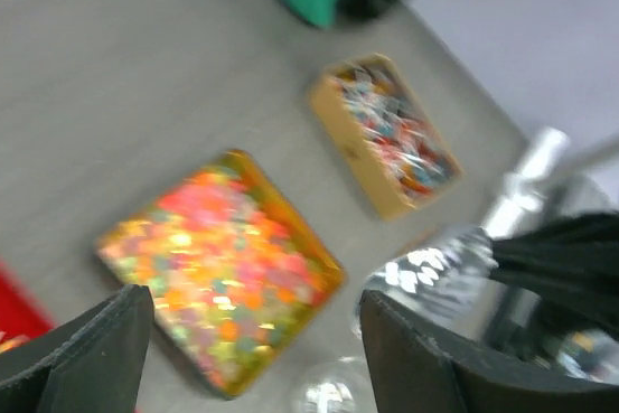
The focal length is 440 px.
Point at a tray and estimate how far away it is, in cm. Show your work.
Location: (236, 272)
Endpoints: (158, 325), (298, 214)
Span in pixels = sqrt((298 - 158)**2 + (325 - 214)**2) = 179 px
Actual span ~ 16.7 cm
Depth = focal length * actual span / span in pixels = 440 * 16.7 / 179 = 41.1 cm
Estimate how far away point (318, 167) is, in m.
0.525
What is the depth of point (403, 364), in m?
0.100
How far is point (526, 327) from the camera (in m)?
0.577
